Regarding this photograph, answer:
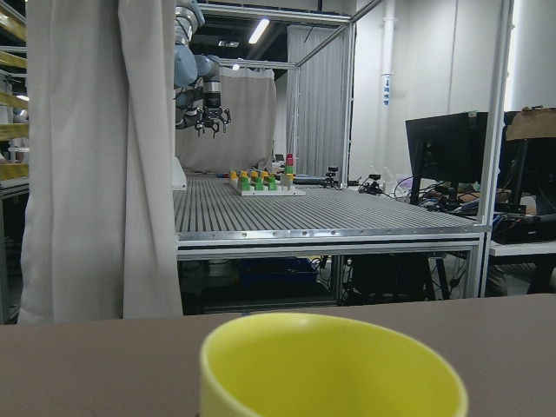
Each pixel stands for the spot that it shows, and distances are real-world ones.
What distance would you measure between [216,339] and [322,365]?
0.046 meters

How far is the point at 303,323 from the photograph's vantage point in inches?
6.27

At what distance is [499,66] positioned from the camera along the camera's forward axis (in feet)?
3.698

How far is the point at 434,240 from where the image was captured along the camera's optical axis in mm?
1162

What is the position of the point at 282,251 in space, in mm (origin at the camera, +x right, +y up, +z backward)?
(11, -105, -1039)

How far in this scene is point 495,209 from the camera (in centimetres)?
140.1

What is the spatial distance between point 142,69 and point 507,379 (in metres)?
0.862

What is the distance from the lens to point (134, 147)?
906mm

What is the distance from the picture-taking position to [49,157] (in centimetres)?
87.5

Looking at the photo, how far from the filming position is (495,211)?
4.569 feet

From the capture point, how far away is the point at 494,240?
130.0 centimetres

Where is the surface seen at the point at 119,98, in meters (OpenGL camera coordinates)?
(-0.359, 0.253, -0.912)

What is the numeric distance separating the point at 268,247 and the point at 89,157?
1.536 feet

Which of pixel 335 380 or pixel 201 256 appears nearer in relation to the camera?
pixel 335 380

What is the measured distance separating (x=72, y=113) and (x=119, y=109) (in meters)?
0.097

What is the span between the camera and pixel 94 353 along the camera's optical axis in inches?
13.62

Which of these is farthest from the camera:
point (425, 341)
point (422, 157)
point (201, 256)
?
point (422, 157)

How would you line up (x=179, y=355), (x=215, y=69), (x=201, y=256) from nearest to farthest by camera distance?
1. (x=179, y=355)
2. (x=201, y=256)
3. (x=215, y=69)

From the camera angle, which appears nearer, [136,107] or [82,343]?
[82,343]

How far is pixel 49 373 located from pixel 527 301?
517 mm

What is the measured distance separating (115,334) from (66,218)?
57.9cm

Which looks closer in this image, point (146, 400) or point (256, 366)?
point (256, 366)

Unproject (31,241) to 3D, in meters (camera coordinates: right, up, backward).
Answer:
(-0.543, -0.068, -0.887)
